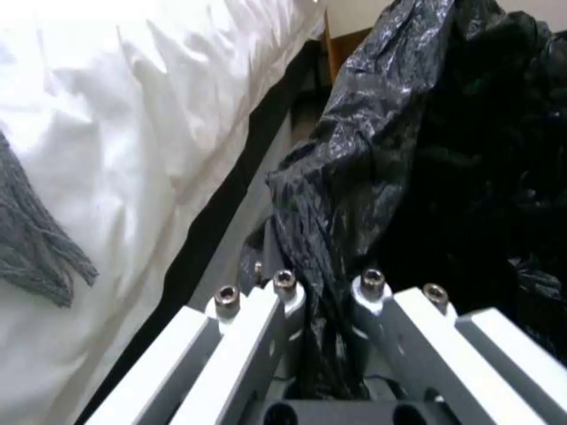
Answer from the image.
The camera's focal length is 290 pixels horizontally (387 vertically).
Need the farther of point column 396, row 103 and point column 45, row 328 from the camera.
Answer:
point column 45, row 328
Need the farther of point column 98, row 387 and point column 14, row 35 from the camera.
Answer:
point column 98, row 387
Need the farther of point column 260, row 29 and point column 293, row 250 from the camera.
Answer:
point column 260, row 29
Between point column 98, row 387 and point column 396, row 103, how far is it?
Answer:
32.8 cm
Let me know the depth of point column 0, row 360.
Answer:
20.2 cm
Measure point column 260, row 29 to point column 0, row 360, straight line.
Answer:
56.2 cm
